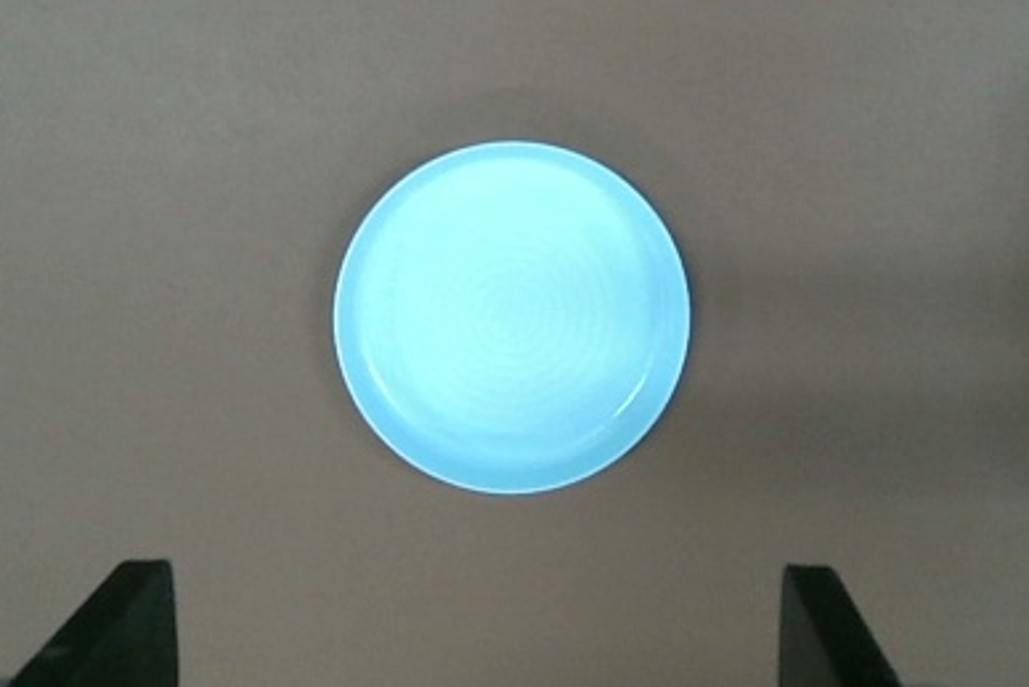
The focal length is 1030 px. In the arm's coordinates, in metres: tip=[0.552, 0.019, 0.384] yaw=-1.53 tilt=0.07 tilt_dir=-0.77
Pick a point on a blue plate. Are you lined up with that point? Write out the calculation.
Blue plate: pixel (513, 316)
Spot straight below the gripper: (488, 321)
Offset right in the picture ~ 0.013 m
Offset up in the picture ~ 0.002 m
Picture right, in the arm's axes = (cos(yaw), sin(yaw)) = (cos(-1.53), sin(-1.53)) = (0.041, -0.999)
Picture up, in the arm's axes = (-sin(yaw), cos(yaw)) = (0.999, 0.041)
Move = offset right * picture right + offset up * picture up = 0.013 * (0.041, -0.999) + 0.002 * (0.999, 0.041) = (0.003, -0.013) m
Goal = tip + move = (0.552, 0.019) + (0.003, -0.013) = (0.555, 0.006) m
Distance to move = sqrt(0.003**2 + (-0.013)**2) = 0.013 m
Lined up (within 0.02 m)? 0.013 < 0.02, so yes
